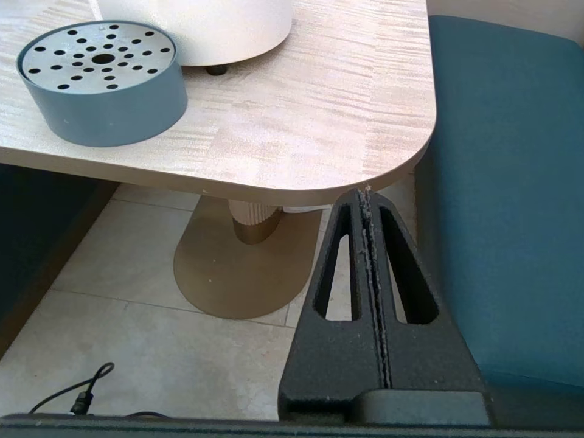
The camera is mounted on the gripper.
(1) Answer this for the image: the point at (570,277) closer to the camera than the point at (361,129)? Write 1 for yes and 0 for no.
Solution: 0
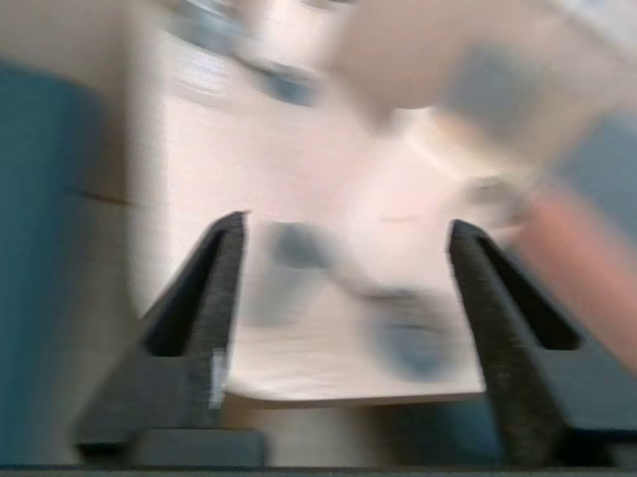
(2) Answer this for the image: the point at (17,29) closer to the camera than the point at (22,281)? Write 1 for yes and 0 for no.
Solution: 0
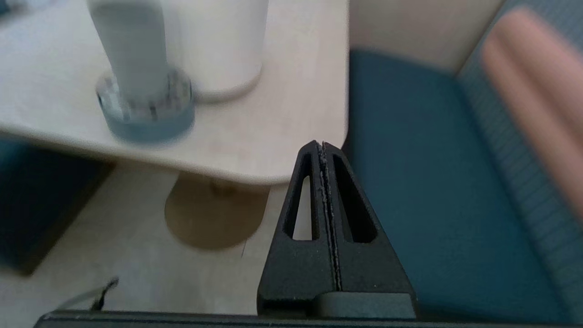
(3) Answer this for the image: the point at (130,207) closer to the camera than the point at (253,58)? Write 1 for yes and 0 for no.
Solution: 0
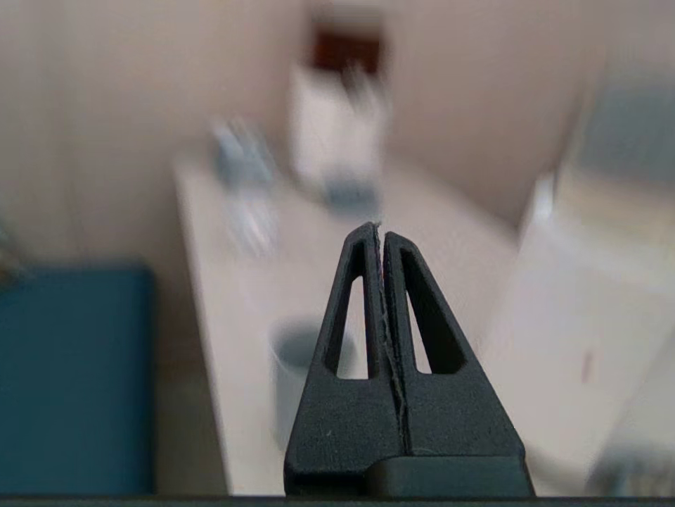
(4) Answer this for the image: the point at (606,283) closer to the camera than the point at (264,431)? Write 1 for yes and 0 for no.
Solution: 1
